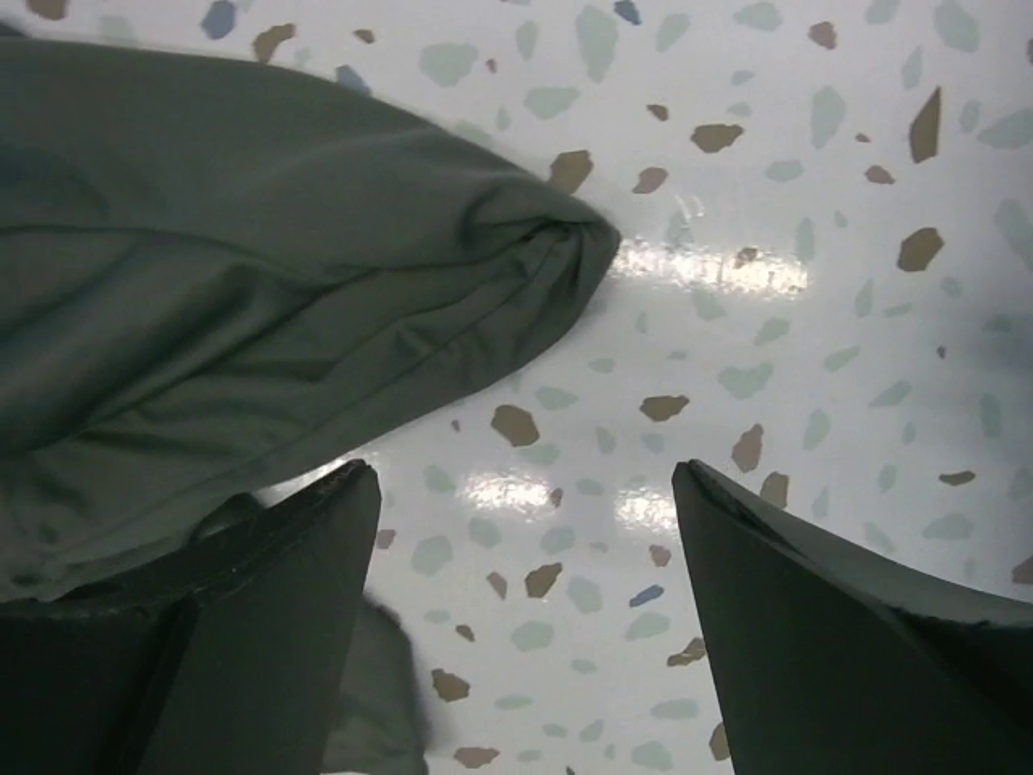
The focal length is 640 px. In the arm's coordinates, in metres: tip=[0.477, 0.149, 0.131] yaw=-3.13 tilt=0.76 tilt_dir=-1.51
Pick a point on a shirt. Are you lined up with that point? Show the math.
Shirt: at (242, 275)
Spot straight below the gripper: (539, 406)
Gap right in the picture ≈ -0.103 m
Gap up in the picture ≈ 0.051 m
Picture right, in the arm's axes = (cos(yaw), sin(yaw)) = (cos(-3.13), sin(-3.13)) = (-1.000, -0.012)
Picture up, in the arm's axes = (-sin(yaw), cos(yaw)) = (0.012, -1.000)
Move = gap right × picture right + gap up × picture up = -0.103 × (-1.000, -0.012) + 0.051 × (0.012, -1.000) = (0.104, -0.050) m
Target = tip + move = (0.477, 0.149) + (0.104, -0.050) = (0.581, 0.099) m
Distance to move = √(0.104² + (-0.050)²) = 0.115 m
Lined up (within 0.02 m)? 0.115 ≥ 0.02, so no
